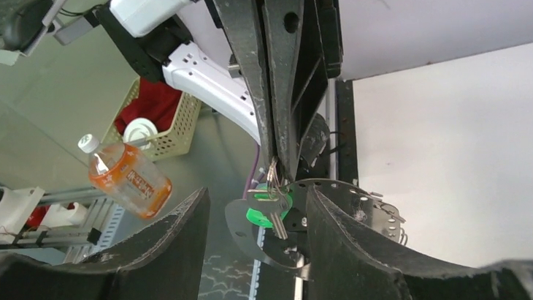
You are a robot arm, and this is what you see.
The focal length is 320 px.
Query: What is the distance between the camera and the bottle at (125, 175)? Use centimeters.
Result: In camera coordinates, the bottle at (125, 175) has a depth of 56 cm.
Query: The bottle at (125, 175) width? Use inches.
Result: The width of the bottle at (125, 175) is 4 in.
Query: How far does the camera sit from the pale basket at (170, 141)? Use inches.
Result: From the viewpoint of this photo, the pale basket at (170, 141) is 27 in away.
